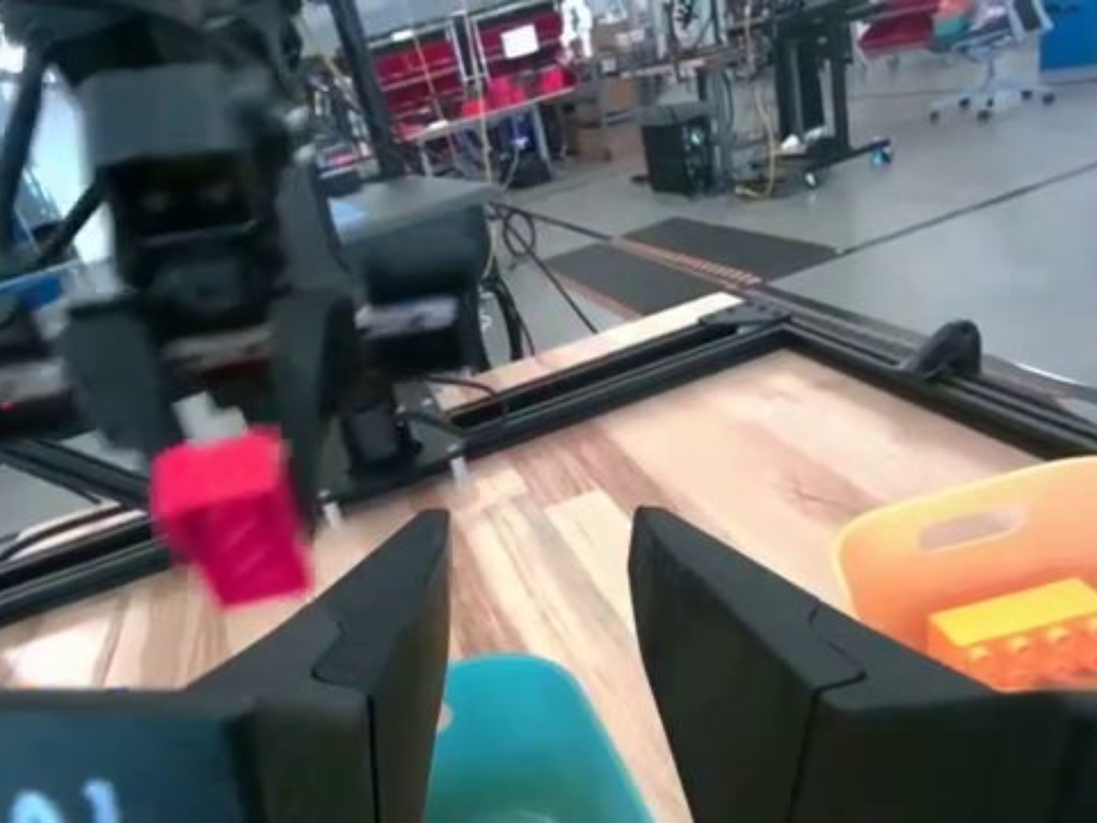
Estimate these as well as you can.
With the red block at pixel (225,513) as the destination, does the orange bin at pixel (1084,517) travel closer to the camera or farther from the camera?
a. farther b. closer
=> b
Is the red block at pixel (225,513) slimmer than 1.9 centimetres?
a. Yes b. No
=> b
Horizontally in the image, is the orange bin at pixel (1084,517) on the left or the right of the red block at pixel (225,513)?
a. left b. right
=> b
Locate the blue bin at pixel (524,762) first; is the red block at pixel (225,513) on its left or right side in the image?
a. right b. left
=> b
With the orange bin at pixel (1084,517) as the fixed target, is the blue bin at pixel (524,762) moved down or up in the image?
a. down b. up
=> b
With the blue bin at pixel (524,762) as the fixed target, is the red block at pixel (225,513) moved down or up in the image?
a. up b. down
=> b
